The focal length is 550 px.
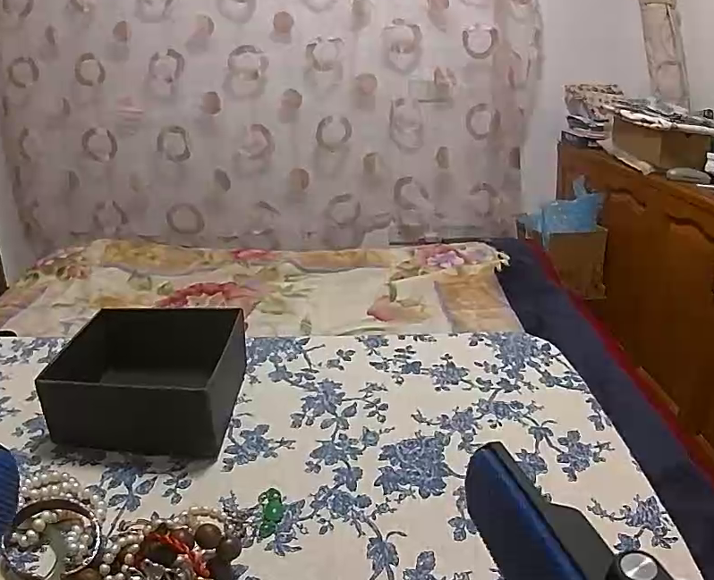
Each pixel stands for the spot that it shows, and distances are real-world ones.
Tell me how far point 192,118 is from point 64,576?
2080mm

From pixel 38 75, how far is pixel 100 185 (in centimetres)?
57.1

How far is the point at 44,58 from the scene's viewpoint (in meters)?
1.891

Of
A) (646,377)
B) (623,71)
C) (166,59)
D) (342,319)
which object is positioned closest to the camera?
(342,319)

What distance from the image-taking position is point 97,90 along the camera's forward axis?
6.491 feet

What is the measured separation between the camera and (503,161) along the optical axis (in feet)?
7.264

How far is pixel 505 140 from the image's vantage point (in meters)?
2.186

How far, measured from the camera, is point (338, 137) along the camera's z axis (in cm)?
216.5

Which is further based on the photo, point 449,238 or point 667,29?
point 449,238

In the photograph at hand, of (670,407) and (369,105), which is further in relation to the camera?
(369,105)

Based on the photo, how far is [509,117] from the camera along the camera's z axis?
215.3 centimetres

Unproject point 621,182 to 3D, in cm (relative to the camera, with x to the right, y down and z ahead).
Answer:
(94.9, -36.9, 176.6)

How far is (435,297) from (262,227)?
1164 mm

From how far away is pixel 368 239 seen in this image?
7.646 feet

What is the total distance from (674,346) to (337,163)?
4.738 ft

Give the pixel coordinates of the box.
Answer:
[148, 382]

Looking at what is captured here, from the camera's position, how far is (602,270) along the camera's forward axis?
189.7 centimetres

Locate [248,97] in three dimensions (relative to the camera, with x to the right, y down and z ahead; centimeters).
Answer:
(-41.1, -76.8, 207.3)
